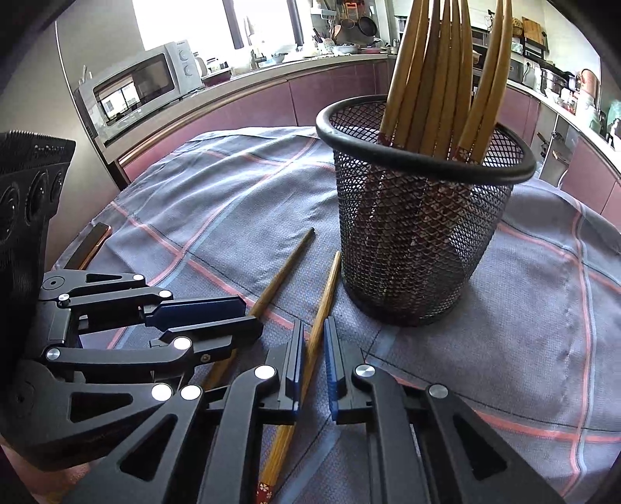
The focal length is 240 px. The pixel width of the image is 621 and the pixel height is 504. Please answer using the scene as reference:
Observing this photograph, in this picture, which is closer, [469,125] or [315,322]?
[469,125]

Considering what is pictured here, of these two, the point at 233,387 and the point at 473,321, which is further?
the point at 473,321

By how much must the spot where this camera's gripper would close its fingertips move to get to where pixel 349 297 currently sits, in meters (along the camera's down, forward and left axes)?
(-0.019, 0.010, -0.021)

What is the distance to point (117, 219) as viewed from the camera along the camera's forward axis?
10.08 inches

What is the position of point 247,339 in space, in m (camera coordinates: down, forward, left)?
(0.038, 0.121, 0.034)

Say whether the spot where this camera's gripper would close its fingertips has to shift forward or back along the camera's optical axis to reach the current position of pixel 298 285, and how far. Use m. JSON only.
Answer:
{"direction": "forward", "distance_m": 0.020}

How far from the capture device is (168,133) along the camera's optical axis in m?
0.485

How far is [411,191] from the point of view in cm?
6.2

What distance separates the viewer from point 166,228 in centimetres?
21.1

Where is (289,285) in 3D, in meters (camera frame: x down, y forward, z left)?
(0.010, 0.150, 0.014)

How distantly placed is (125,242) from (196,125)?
526 millimetres

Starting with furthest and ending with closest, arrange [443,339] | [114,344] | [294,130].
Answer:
[294,130]
[114,344]
[443,339]

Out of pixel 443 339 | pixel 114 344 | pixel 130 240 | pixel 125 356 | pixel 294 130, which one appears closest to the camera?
pixel 125 356

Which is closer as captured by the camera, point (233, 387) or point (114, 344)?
point (233, 387)

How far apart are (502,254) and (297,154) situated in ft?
0.780

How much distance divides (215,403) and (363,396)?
50 millimetres

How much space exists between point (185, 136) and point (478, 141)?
708 millimetres

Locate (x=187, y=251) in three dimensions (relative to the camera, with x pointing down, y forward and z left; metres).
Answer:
(-0.015, 0.184, 0.106)

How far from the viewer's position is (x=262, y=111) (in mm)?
724

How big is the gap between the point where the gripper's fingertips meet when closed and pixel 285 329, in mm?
16

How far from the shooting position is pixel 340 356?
0.294ft

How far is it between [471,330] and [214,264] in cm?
17.9

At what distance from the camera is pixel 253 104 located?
2.215 ft

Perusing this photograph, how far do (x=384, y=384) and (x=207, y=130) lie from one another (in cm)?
76.8

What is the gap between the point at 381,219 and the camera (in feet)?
0.258

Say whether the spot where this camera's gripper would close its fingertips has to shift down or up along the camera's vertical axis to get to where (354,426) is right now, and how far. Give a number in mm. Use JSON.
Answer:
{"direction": "down", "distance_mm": 39}

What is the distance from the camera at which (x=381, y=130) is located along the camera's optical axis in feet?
0.337
